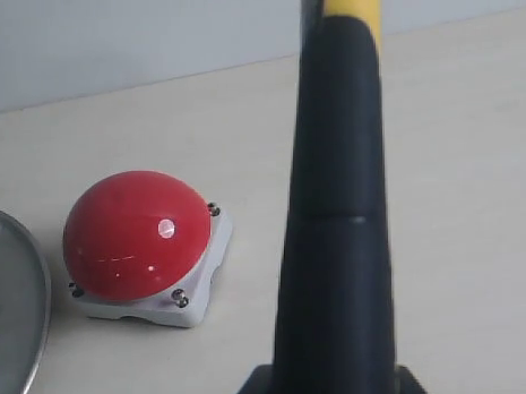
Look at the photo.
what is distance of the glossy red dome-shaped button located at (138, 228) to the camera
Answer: 325 mm or so.
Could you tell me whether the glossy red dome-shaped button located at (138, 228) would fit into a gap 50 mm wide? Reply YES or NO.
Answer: NO.
